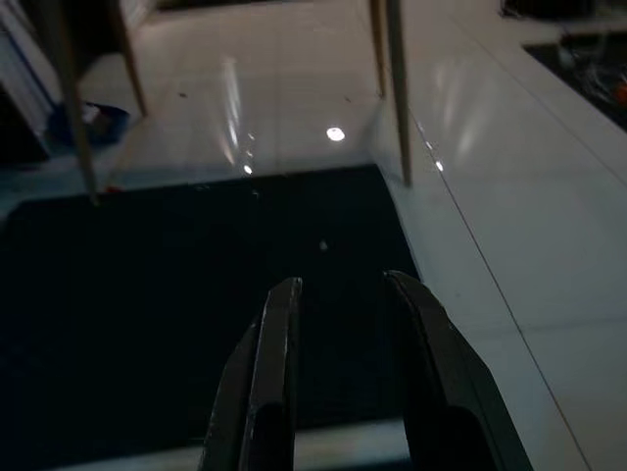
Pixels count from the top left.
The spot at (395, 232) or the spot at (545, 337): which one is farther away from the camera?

spot at (395, 232)

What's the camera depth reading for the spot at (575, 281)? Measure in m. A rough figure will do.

1.01

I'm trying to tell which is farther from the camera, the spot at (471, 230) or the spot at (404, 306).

spot at (471, 230)

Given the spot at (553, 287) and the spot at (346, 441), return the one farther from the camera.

spot at (553, 287)

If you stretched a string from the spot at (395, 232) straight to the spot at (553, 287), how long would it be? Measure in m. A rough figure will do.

0.42

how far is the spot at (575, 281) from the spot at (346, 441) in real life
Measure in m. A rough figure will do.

0.70

